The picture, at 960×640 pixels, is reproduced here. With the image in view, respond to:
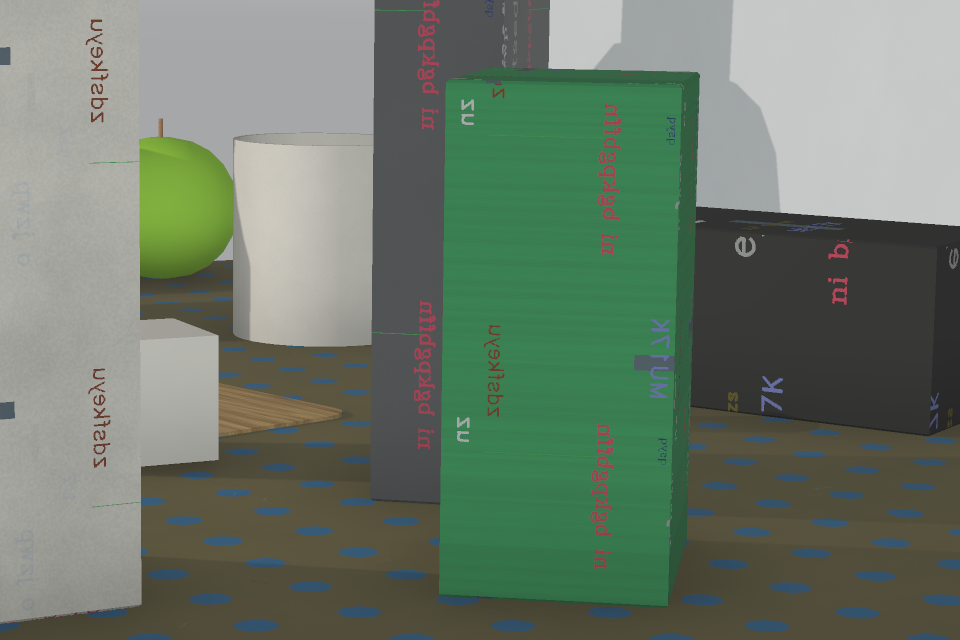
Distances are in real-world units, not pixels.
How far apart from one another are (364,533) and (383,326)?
7.2 cm

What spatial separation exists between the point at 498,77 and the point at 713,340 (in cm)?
30.9

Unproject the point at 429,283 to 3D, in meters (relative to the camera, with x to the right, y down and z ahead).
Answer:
(-0.016, -0.012, 0.776)

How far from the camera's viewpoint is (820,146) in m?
1.17

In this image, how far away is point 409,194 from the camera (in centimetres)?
77.3

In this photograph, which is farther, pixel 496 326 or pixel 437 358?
pixel 437 358

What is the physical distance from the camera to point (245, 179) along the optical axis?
110.7 centimetres

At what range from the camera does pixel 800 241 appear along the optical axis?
3.054ft

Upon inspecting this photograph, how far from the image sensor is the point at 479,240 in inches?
25.85

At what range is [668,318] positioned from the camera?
65.2 cm

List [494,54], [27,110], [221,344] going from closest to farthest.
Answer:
[27,110] → [494,54] → [221,344]

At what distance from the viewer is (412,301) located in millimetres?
778

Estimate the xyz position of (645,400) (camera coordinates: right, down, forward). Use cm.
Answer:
(4.4, 2.1, 65.6)

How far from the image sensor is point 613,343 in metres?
0.66

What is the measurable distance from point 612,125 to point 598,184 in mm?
16

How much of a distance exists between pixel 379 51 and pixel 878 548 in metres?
0.22

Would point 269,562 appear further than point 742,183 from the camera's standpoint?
No
